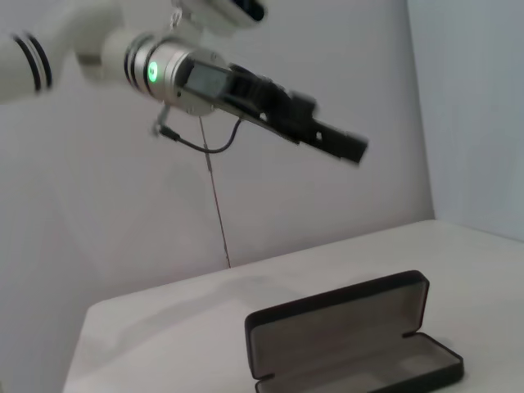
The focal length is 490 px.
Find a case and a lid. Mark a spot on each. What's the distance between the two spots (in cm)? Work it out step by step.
Case: pixel (352, 339), depth ≈ 41.8 cm
Lid: pixel (363, 317), depth ≈ 40.7 cm
Difference across the image ≈ 2.2 cm
Depth difference = 41.8 − 40.7 = 1.1 cm
Straight-line distance = √(difference across the image² + depth difference²) = √(2.2² + 1.1²) = 2.5 cm
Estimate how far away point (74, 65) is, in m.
0.669
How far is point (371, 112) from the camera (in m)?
0.790
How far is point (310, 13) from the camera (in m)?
0.737
